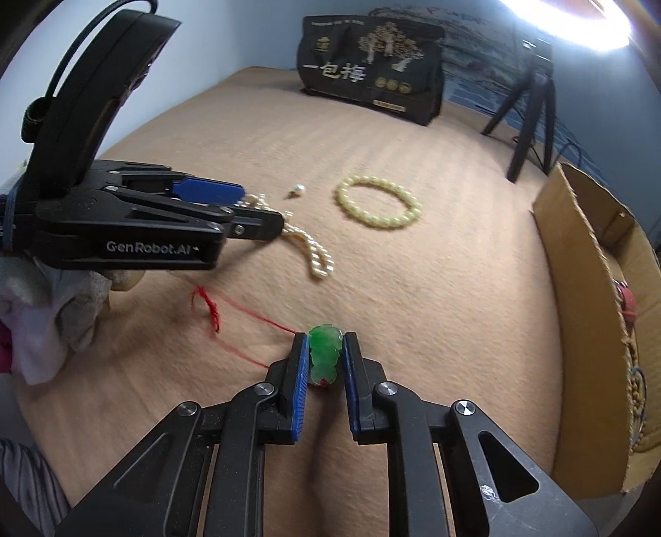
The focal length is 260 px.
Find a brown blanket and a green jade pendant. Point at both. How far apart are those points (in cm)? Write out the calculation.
Brown blanket: at (448, 299), depth ~ 13.7 cm
Green jade pendant: at (324, 336), depth ~ 11.6 cm
Gap in the image plane ~ 7.4 cm
Depth gap = 13.7 - 11.6 = 2.1 cm
Straight-line distance = sqrt(gap in the image plane**2 + depth gap**2) = sqrt(7.4**2 + 2.1**2) = 7.7 cm
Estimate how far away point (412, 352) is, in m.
0.12
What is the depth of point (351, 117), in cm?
27.9
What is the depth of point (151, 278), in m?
0.15
